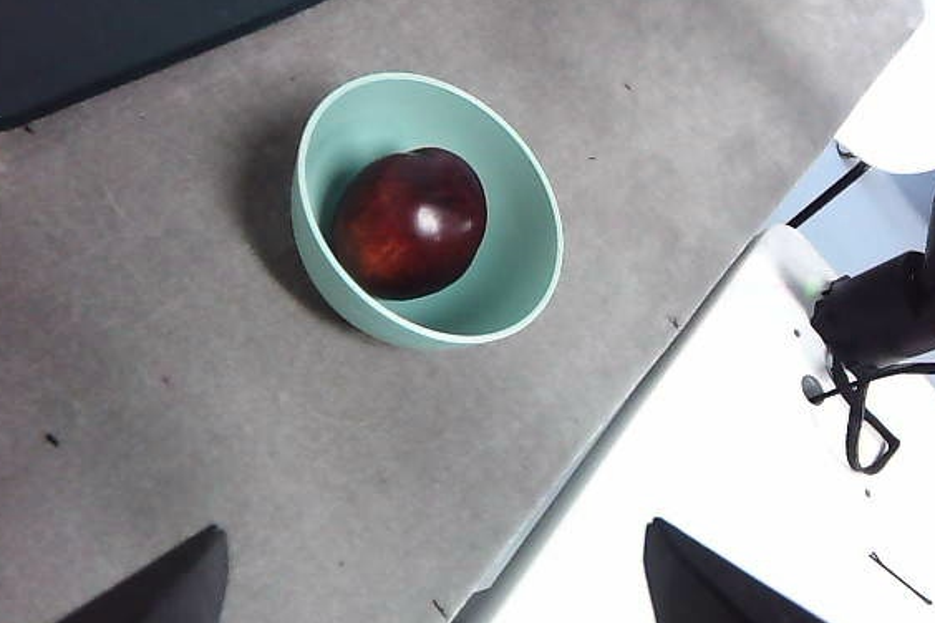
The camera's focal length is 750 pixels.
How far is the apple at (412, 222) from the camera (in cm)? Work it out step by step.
Physical size ≈ 5.8 cm
Edges: (361, 171), (462, 272)
Size in pixels = √((462 - 361)² + (272 - 171)²) = 143 px
Depth = focal length × physical size / size in pixels = 750 × 5.8 / 143 = 30.4 cm
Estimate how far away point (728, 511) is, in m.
0.402
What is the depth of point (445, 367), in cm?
34.8
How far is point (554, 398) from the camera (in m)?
0.372
